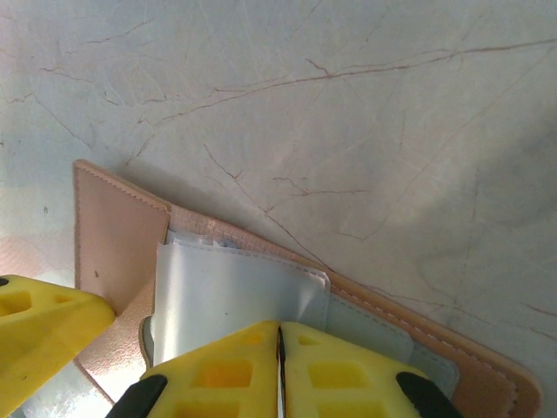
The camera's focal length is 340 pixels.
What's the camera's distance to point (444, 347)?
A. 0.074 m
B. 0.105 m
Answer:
A.
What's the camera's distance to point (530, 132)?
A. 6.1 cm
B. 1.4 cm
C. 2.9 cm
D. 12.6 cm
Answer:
A.
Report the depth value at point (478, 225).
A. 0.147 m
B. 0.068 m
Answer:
B.
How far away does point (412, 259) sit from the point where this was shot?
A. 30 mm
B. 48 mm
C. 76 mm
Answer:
C.
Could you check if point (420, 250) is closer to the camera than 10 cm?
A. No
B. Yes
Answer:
B.
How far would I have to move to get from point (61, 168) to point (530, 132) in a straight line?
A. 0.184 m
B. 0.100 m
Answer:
A.
